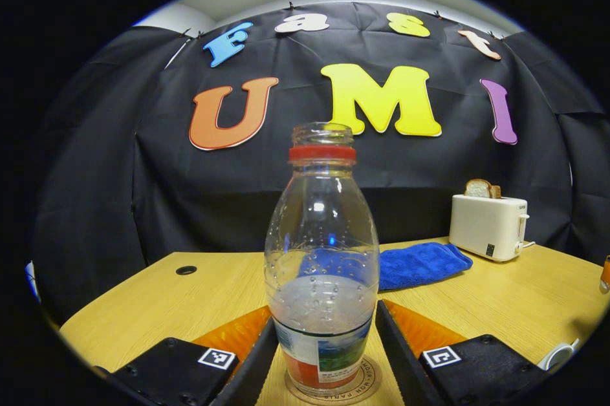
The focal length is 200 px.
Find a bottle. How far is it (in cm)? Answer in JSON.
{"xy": [321, 271], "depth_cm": 9.0}
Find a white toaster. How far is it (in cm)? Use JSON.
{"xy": [488, 222], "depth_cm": 34.5}
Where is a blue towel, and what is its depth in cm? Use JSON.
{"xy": [419, 264], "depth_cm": 32.1}
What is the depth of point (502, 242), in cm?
31.1
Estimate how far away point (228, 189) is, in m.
0.454
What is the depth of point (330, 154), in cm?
9.4
